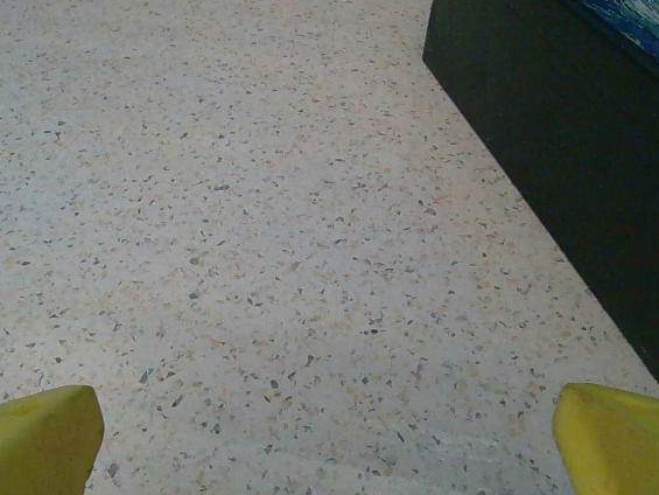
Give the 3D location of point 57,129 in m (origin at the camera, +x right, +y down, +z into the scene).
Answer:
(-0.151, -0.066, 0.247)

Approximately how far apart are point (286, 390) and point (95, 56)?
0.256 meters

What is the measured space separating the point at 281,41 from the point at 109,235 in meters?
0.181

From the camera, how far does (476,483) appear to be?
149 millimetres

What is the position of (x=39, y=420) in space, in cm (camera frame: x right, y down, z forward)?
(-4.9, 2.9, 7.6)

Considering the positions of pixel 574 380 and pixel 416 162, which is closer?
pixel 574 380

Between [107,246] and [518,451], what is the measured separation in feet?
0.598

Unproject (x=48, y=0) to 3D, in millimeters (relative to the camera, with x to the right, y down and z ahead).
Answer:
(-213, -187, 334)

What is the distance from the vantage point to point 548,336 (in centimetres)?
18.1

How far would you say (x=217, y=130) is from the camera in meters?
0.249

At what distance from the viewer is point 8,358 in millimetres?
168

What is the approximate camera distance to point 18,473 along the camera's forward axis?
70 millimetres

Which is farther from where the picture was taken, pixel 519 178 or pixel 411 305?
pixel 519 178

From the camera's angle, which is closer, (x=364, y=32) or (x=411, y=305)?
(x=411, y=305)

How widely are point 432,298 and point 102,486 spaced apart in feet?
0.445

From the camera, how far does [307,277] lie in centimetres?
19.4

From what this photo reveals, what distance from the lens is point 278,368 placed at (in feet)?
0.558

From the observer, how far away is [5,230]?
20.4 cm

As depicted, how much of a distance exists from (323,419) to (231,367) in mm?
39

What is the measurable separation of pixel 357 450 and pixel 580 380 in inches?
3.44

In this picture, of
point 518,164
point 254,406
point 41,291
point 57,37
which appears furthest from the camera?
point 57,37

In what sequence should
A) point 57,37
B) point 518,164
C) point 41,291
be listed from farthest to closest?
point 57,37, point 518,164, point 41,291

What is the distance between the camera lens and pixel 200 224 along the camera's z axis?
0.686 ft
